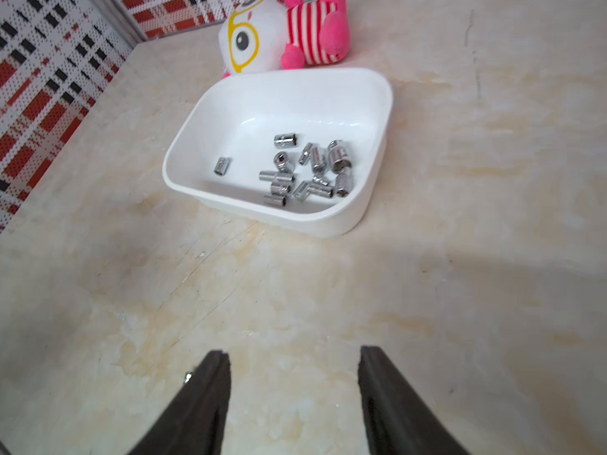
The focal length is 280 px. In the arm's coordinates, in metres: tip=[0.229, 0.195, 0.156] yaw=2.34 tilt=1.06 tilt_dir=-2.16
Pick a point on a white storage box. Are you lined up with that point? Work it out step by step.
White storage box: pixel (325, 105)
Going straight down, the gripper lands at: (358, 386)
Offset right in the picture ≈ -0.002 m
Offset up in the picture ≈ 0.267 m
Picture right, in the arm's axes = (cos(yaw), sin(yaw)) = (cos(2.34), sin(2.34)) = (-0.696, 0.718)
Picture up, in the arm's axes = (-sin(yaw), cos(yaw)) = (-0.718, -0.696)
Move = offset right × picture right + offset up × picture up = -0.002 × (-0.696, 0.718) + 0.267 × (-0.718, -0.696) = (-0.190, -0.187) m
Target = tip + move = (0.229, 0.195) + (-0.190, -0.187) = (0.039, 0.008) m
Distance to move = √((-0.190)² + (-0.187)²) = 0.267 m
Lined up (within 0.02 m)? 0.267 ≥ 0.02, so no
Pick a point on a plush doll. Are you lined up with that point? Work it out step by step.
Plush doll: pixel (272, 36)
Going straight down, the gripper lands at: (358, 386)
Offset right in the picture ≈ -0.058 m
Offset up in the picture ≈ 0.375 m
Picture right, in the arm's axes = (cos(yaw), sin(yaw)) = (cos(2.34), sin(2.34)) = (-0.696, 0.718)
Picture up, in the arm's axes = (-sin(yaw), cos(yaw)) = (-0.718, -0.696)
Move = offset right × picture right + offset up × picture up = -0.058 × (-0.696, 0.718) + 0.375 × (-0.718, -0.696) = (-0.229, -0.303) m
Target = tip + move = (0.229, 0.195) + (-0.229, -0.303) = (0.000, -0.108) m
Distance to move = √((-0.229)² + (-0.303)²) = 0.380 m
Lined up (within 0.02 m)? 0.380 ≥ 0.02, so no
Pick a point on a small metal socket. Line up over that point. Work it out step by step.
Small metal socket: pixel (283, 139)
Going straight down, the gripper lands at: (358, 386)
Offset right in the picture ≈ -0.060 m
Offset up in the picture ≈ 0.249 m
Picture right, in the arm's axes = (cos(yaw), sin(yaw)) = (cos(2.34), sin(2.34)) = (-0.696, 0.718)
Picture up, in the arm's axes = (-sin(yaw), cos(yaw)) = (-0.718, -0.696)
Move = offset right × picture right + offset up × picture up = -0.060 × (-0.696, 0.718) + 0.249 × (-0.718, -0.696) = (-0.137, -0.216) m
Target = tip + move = (0.229, 0.195) + (-0.137, -0.216) = (0.092, -0.021) m
Distance to move = √((-0.137)² + (-0.216)²) = 0.256 m
Lined up to begin with (within 0.02 m)? 0.256 ≥ 0.02, so no
